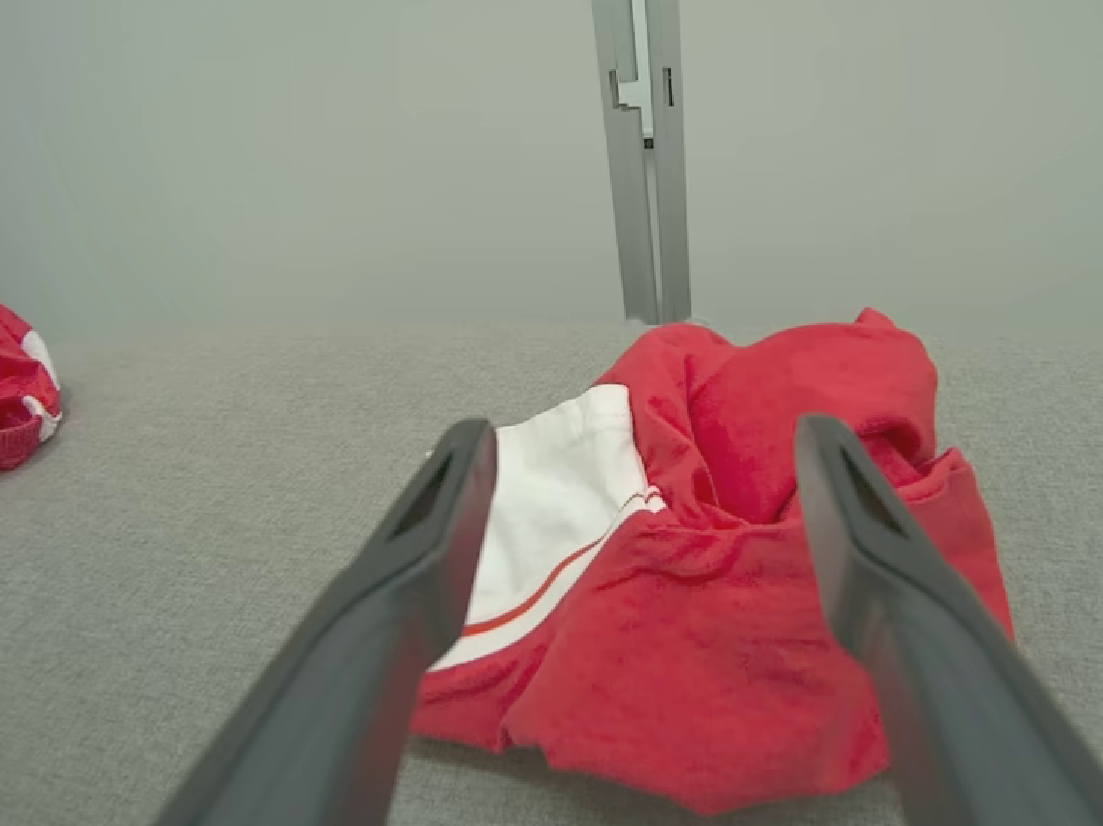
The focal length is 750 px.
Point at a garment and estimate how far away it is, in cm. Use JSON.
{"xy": [648, 663], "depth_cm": 18.8}
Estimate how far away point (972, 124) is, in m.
0.69
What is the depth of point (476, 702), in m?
0.22
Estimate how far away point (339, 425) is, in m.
0.41
